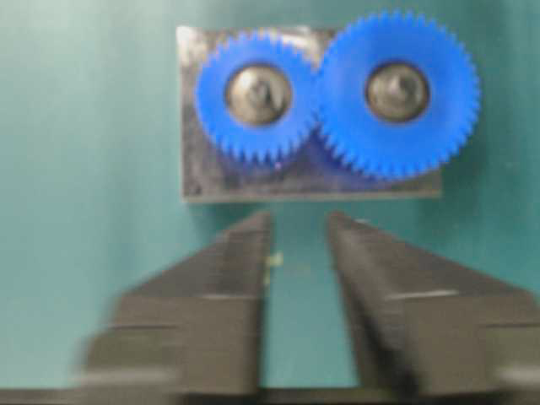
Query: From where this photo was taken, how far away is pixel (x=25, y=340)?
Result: 33.1 centimetres.
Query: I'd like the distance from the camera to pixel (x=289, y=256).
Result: 33.7 centimetres.
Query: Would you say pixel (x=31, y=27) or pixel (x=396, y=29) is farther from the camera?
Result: Pixel (x=31, y=27).
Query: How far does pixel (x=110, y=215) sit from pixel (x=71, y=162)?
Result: 4.1 centimetres.
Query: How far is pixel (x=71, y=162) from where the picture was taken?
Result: 33.7 centimetres.
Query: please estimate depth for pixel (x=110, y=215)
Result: 33.6 centimetres.
